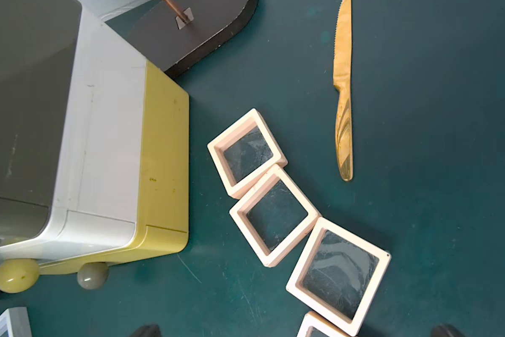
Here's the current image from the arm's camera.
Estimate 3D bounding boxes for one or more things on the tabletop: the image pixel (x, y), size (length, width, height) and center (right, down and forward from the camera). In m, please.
- white square frame: [275, 174]; [0.072, 0.070, 0.020]; [0.024, 0.046, 0.289] m
- white square frame: [252, 119]; [0.075, 0.072, 0.019]; [-0.005, -0.013, 0.327] m

